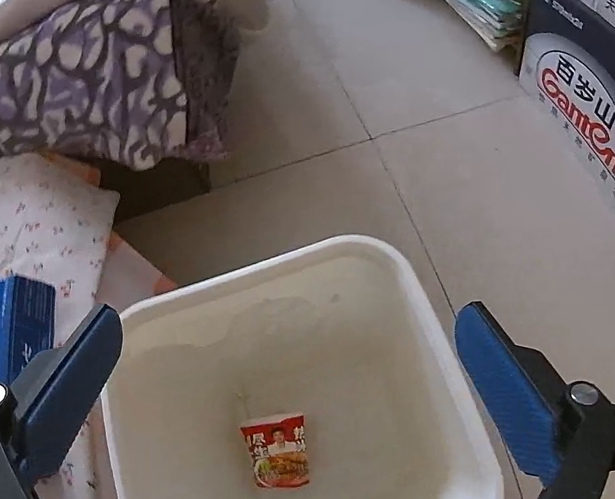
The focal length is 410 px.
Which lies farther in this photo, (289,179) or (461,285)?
(289,179)

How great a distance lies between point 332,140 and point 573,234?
1.362 ft

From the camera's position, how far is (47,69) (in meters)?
0.376

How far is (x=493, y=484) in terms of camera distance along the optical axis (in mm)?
185

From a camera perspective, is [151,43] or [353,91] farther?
[353,91]

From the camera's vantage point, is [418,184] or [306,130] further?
[306,130]

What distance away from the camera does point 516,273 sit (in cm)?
50.8

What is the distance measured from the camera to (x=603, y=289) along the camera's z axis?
46.7 cm

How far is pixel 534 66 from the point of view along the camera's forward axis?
23.08 inches

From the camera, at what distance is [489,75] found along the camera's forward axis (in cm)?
68.6

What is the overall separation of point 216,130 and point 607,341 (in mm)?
580

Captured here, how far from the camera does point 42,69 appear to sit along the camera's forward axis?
0.375 m

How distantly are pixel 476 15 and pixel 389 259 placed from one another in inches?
24.61

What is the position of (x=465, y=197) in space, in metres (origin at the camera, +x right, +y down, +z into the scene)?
(0.233, -0.071, 0.575)

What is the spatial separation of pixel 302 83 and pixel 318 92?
4.6 cm

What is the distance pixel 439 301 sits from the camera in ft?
1.684

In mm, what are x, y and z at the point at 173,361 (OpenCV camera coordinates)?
(-108, 94, 318)

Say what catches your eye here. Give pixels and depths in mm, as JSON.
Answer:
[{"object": "white bin", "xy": [432, 332], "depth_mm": 236}, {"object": "noodle cup", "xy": [276, 454], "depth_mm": 368}]
